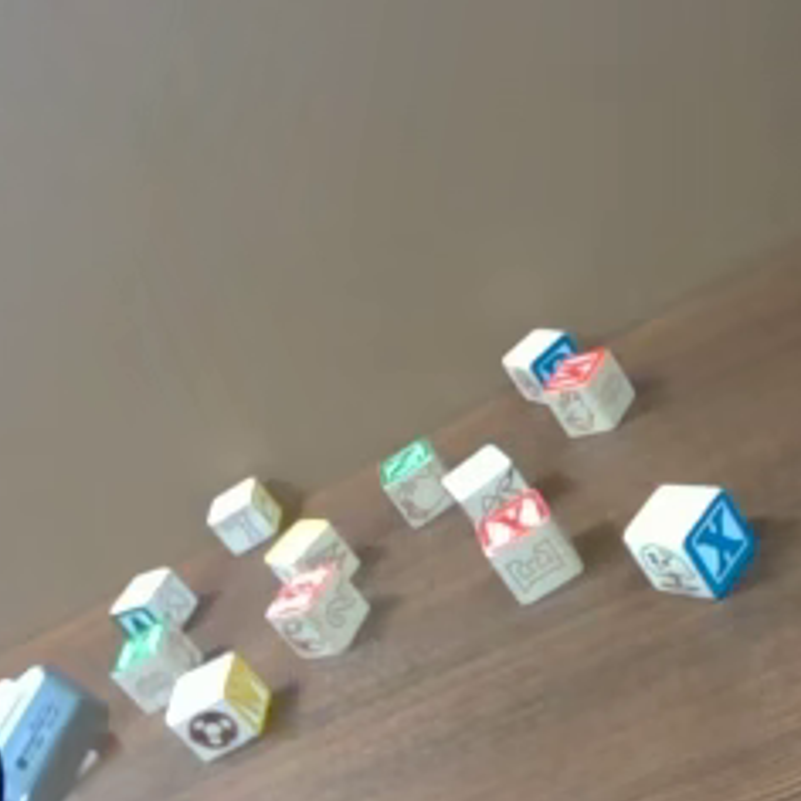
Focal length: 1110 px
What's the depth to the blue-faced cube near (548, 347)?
~59.6 centimetres
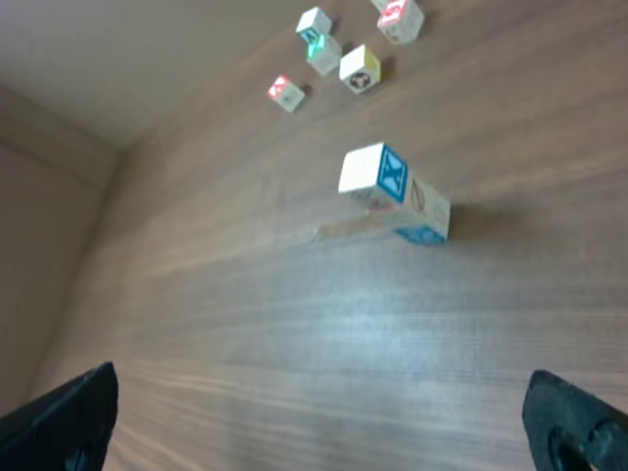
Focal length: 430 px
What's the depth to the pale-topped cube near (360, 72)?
~41.9 centimetres
